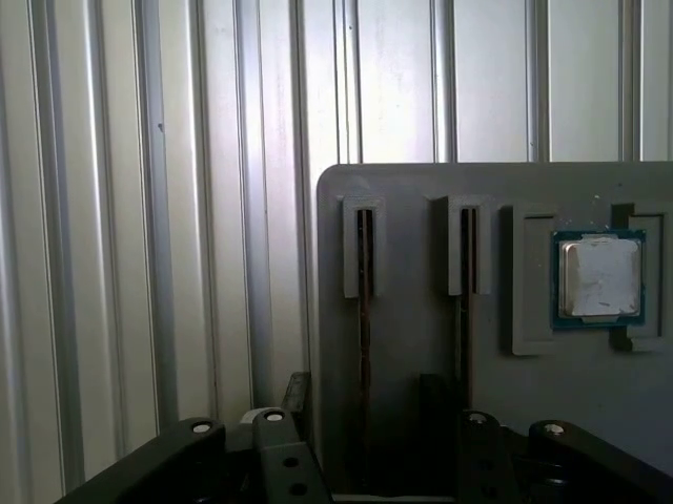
Prompt: Is the square silver processor seen at (599, 278) less than 8 centimeters from the camera?
Response: No

Prompt: How far from the square silver processor seen at (599, 278) is the spot at (82, 404)?
Response: 21.2 centimeters

Prompt: How far does the spot at (498, 291) lie from the point of view of this shot?
Response: 16.4 centimeters

Prompt: Report the depth value at the ram seen at (364, 305).
Response: 15.5 centimeters

Prompt: So how far away from us is the spot at (82, 404) in this picture?
Response: 17.1 centimeters

